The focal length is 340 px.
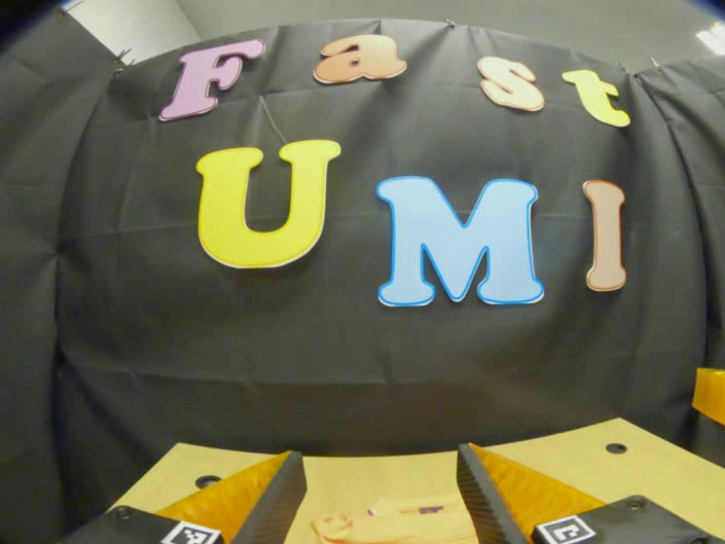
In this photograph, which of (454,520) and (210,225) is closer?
(454,520)

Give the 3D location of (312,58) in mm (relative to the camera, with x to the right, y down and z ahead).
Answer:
(-149, -697, 742)

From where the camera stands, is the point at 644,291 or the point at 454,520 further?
the point at 644,291

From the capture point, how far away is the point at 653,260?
0.665m

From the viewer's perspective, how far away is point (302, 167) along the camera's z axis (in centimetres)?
71.6

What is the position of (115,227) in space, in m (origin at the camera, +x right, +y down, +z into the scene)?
(-0.670, -0.157, 0.705)

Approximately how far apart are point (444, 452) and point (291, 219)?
68.7cm

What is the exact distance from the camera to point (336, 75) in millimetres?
723

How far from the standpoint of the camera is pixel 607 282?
2.138ft

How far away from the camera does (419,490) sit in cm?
47.8

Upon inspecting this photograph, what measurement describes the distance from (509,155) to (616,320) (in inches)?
22.07

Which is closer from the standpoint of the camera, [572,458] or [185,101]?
[572,458]

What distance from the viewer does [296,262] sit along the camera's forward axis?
0.701m

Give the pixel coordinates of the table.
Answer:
(646, 471)

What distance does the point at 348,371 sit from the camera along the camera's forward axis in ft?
2.233

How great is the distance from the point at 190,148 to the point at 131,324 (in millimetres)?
533

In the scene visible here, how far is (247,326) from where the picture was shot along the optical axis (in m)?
0.688

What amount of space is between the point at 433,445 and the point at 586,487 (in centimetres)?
38.3
